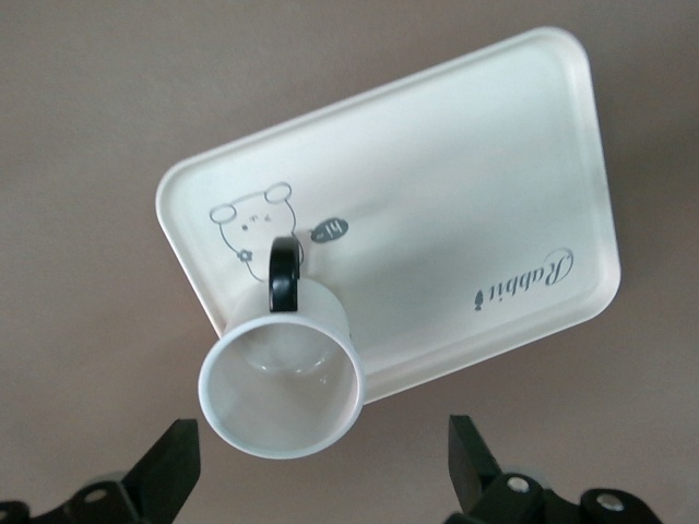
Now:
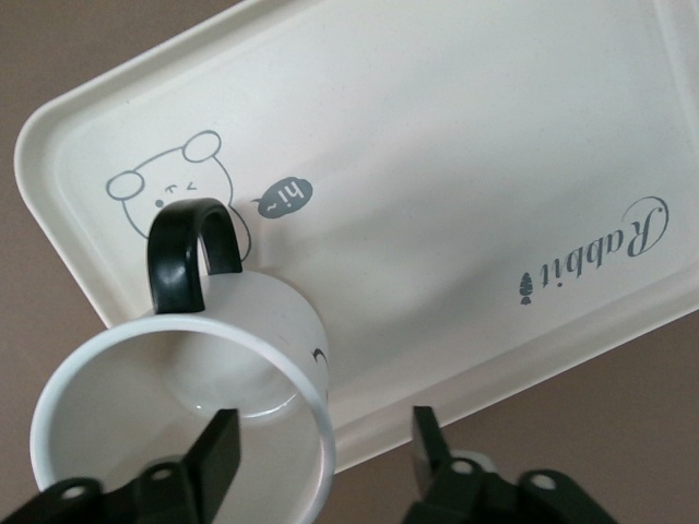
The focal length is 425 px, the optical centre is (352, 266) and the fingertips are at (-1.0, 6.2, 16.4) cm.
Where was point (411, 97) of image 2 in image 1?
[418, 174]
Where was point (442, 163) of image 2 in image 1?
[434, 217]
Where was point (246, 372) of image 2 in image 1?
[304, 346]
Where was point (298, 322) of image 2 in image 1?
[339, 315]
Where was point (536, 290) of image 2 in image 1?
[485, 302]
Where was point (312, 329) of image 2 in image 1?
[344, 318]
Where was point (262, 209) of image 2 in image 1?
[313, 236]
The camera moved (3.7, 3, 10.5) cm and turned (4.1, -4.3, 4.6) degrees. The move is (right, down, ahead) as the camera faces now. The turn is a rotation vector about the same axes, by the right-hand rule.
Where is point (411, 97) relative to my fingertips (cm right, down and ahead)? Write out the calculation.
Match in image 1: (418, 174)
Lens distortion: small
Without the rotation = (418, 174) rotated by (-4.1, 4.3, -4.6) degrees = (444, 198)
Parallax in y = 198 - 97 = 101 px
Pixels from centre = 198 - 266 = -68 px
Depth = (focal length * move down - pixels from centre * move ahead) / parallax = (425 * 3 - (-68) * 10.5) / 101 = (1275 - (-714)) / 101 = 1989 / 101 = 19.7 cm
Right of the camera = (x - centre x) * depth / focal length = (411 - 352) * 19.7 / 425 = 2.7 cm
Down from the camera = (y - centre y) * depth / focal length = (97 - 266) * 19.7 / 425 = -7.8 cm
From the fingertips = (right, down, depth) - fingertips = (2.7, -7.8, 19.7) - (-1.0, 6.2, 16.4) = (3.7, -14.0, 3.3) cm
Would closing now pinch that exact spot? no
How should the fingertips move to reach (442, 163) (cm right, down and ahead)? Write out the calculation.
Match in image 1: (434, 217)
Lens distortion: small
Without the rotation = (434, 217) rotated by (-4.1, 4.3, -4.6) degrees = (464, 239)
Parallax in y = 239 - 163 = 76 px
Pixels from centre = 239 - 266 = -27 px
Depth = (focal length * move down - pixels from centre * move ahead) / parallax = (425 * 3 - (-27) * 10.5) / 76 = (1275 - (-283.5)) / 76 = 1558.5 / 76 = 20.5 cm
Right of the camera = (x - centre x) * depth / focal length = (442 - 352) * 20.5 / 425 = 4.3 cm
Down from the camera = (y - centre y) * depth / focal length = (163 - 266) * 20.5 / 425 = -5.0 cm
From the fingertips = (right, down, depth) - fingertips = (4.3, -5.0, 20.5) - (-1.0, 6.2, 16.4) = (5.3, -11.2, 4.1) cm
Would closing now pinch that exact spot? no
